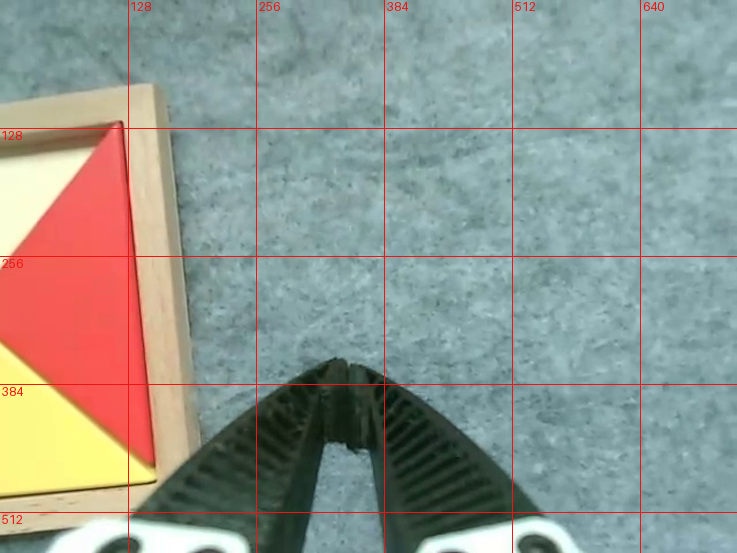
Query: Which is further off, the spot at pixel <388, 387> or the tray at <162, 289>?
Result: The tray at <162, 289>.
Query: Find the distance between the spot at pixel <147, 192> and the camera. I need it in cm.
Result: 14.6 cm.
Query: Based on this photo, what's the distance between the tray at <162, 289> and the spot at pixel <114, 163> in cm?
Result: 3.8 cm.
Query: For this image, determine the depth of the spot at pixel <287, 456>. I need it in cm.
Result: 9.3 cm.
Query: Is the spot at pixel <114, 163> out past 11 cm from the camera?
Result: Yes.
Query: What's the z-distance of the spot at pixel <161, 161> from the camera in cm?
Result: 14.8 cm.
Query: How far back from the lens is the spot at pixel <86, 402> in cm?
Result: 14.1 cm.
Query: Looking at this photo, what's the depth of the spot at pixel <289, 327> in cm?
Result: 14.9 cm.
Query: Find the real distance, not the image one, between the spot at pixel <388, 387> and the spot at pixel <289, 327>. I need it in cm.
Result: 4.3 cm.
